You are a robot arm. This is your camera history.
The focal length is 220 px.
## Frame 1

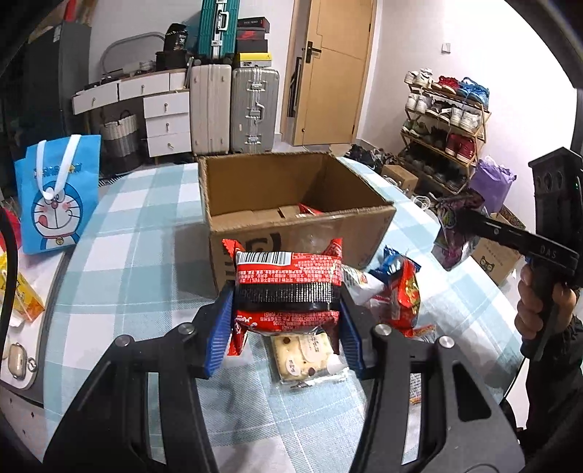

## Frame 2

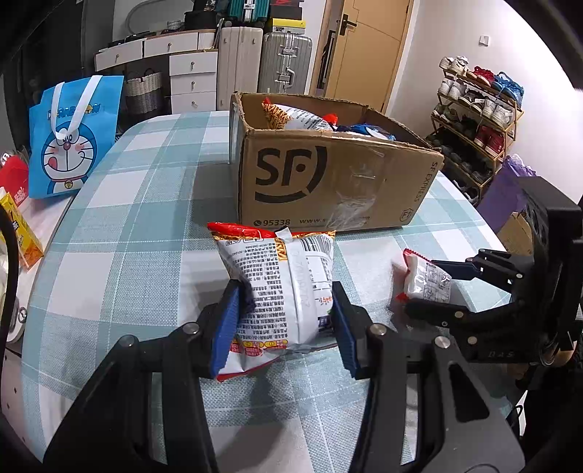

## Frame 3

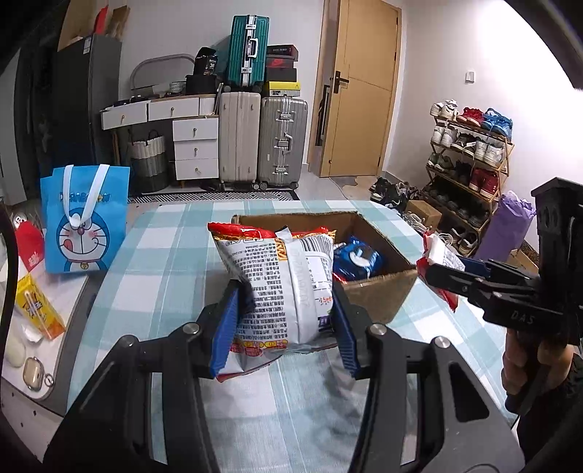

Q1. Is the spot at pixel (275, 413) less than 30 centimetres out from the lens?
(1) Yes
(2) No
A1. 1

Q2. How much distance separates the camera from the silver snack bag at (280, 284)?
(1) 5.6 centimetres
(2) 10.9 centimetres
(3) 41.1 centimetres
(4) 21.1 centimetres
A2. 2

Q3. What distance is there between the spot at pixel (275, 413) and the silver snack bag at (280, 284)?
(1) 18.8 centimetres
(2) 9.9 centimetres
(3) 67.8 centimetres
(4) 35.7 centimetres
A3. 1

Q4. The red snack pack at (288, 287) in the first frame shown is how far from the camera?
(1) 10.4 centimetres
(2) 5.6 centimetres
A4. 1

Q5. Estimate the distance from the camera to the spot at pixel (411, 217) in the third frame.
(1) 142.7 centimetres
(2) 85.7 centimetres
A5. 1

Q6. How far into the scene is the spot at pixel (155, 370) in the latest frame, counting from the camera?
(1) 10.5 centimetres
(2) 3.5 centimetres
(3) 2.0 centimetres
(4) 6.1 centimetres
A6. 4

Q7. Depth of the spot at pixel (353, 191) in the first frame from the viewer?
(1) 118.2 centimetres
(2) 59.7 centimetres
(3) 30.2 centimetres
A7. 3

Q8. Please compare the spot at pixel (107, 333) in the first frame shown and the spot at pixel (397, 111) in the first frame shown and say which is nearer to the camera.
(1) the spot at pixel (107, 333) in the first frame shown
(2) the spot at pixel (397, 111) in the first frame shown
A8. 1

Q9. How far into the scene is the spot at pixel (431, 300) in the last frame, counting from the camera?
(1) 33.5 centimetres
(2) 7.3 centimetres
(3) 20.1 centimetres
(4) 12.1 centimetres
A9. 1

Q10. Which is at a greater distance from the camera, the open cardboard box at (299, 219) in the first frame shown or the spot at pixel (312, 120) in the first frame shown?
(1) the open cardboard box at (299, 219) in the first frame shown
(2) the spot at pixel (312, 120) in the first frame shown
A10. 2

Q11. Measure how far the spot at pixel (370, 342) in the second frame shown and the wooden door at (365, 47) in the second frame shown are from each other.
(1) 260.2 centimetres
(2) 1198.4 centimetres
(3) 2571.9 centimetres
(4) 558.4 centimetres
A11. 1

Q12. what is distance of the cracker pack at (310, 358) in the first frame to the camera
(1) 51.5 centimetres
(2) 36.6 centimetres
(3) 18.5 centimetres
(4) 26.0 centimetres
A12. 3

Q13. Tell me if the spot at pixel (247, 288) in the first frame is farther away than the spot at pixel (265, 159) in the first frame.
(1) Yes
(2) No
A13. 2

